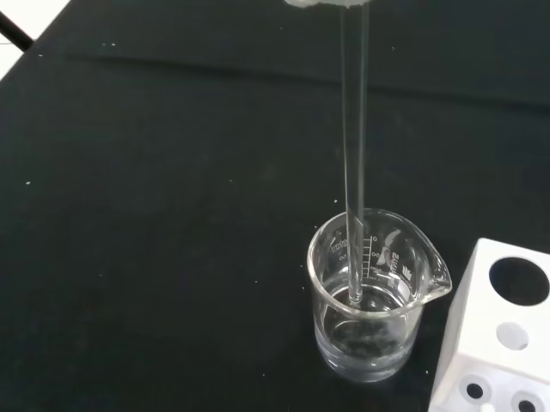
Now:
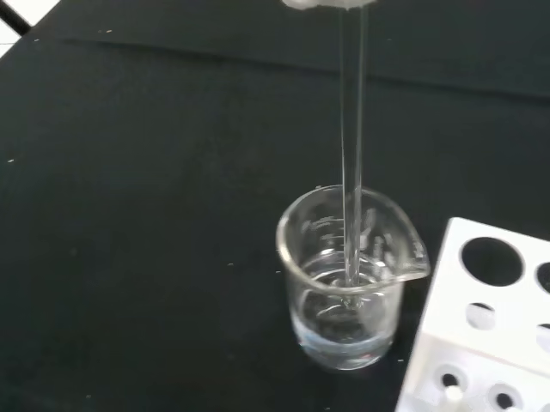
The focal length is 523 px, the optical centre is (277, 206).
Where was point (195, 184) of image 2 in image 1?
[209, 202]
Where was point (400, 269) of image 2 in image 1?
[421, 286]
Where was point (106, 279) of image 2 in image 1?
[130, 301]
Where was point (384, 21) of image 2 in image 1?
[380, 29]
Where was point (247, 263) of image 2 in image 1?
[266, 279]
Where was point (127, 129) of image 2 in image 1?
[136, 147]
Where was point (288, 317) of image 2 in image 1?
[311, 331]
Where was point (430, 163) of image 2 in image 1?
[435, 173]
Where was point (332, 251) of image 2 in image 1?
[352, 267]
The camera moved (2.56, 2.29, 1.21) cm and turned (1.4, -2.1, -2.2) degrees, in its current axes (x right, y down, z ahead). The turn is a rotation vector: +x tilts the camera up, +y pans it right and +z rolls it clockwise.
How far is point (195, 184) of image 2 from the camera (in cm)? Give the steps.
Same point in image 1: (209, 202)
Lens distortion: small
Corrected for the turn = (209, 202) rotated by (-1.4, 2.1, 2.2) degrees = (228, 213)
Shift in x = 228 - 195 = 33 px
Pixels from centre = 228 - 277 = -49 px
Depth = (focal length * move right - pixels from centre * move ahead) / shift = (523 * 2.56 - (-49) * 1.21) / 33 = (1338.88 - (-59.29)) / 33 = 1398.17 / 33 = 42.4 cm
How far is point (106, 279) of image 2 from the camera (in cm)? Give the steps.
Same point in image 1: (130, 301)
Lens distortion: small
Corrected for the turn = (130, 301) rotated by (-1.4, 2.1, 2.2) degrees = (146, 308)
Shift in x = 146 - 106 = 40 px
Pixels from centre = 146 - 277 = -131 px
Depth = (focal length * move right - pixels from centre * move ahead) / shift = (523 * 2.56 - (-131) * 1.21) / 40 = (1338.88 - (-158.51)) / 40 = 1497.39 / 40 = 37.4 cm
